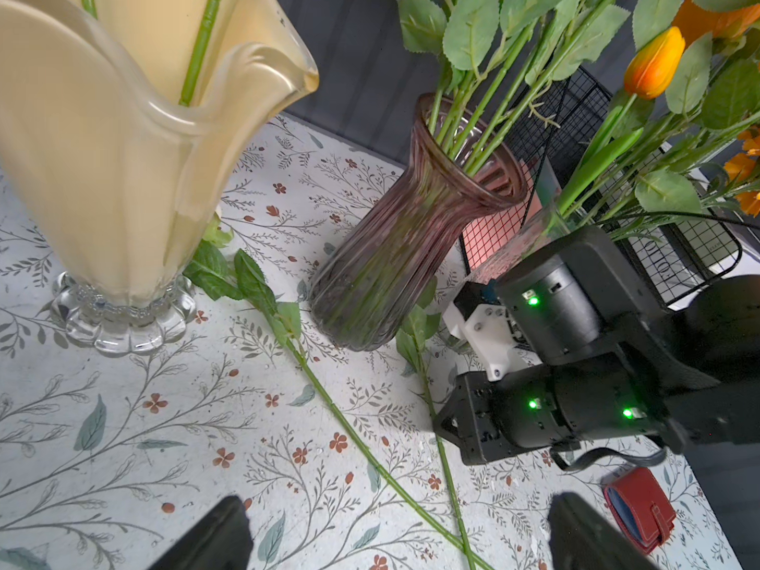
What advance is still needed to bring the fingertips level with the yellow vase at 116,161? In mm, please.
85mm along the approach axis.

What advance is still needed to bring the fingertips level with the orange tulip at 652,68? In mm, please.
272mm along the approach axis.

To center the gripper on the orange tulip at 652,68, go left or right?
Right.

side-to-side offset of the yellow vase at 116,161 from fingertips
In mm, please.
109mm left, approximately.

